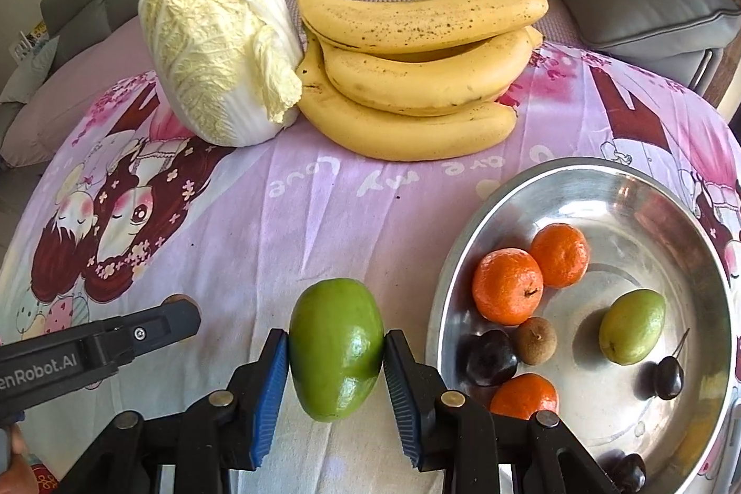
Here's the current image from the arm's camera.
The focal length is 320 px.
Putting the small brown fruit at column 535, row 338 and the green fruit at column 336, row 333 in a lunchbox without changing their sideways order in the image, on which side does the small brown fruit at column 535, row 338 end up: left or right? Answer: Right
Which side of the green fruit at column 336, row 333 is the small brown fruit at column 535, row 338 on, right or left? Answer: Right
